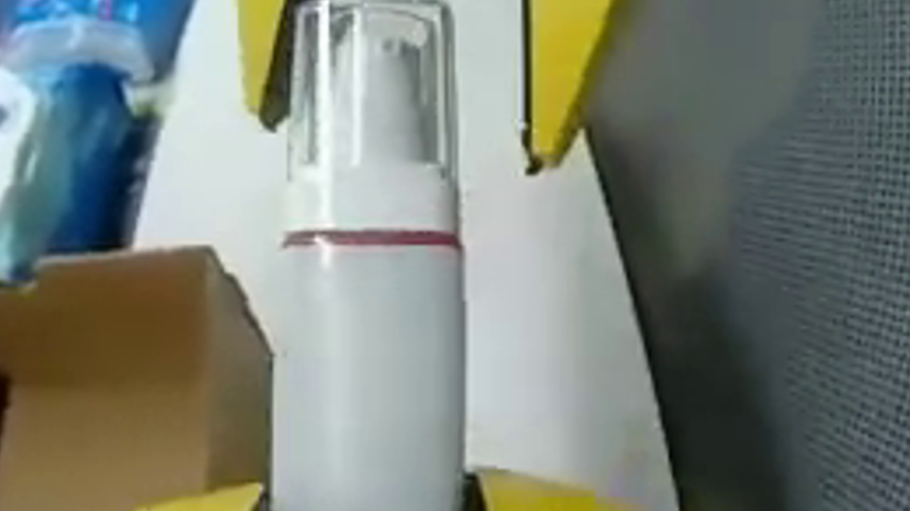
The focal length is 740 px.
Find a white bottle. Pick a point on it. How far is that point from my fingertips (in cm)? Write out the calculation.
Where the fingertips would meet: at (333, 449), depth ~ 12.4 cm
White bottle: at (365, 467), depth ~ 9.9 cm
Forward = object depth - fingertip depth = 9.9 - 12.4 = -2.5 cm
Right of the fingertips ~ 0.5 cm
Down from the fingertips ~ -0.7 cm
Total distance = sqrt(forward**2 + right**2 + down**2) = sqrt((-2.5)**2 + 0.5**2 + (-0.7)**2) = 2.6 cm
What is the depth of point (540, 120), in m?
0.122
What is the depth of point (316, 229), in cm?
11.4
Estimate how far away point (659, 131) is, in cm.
31.1
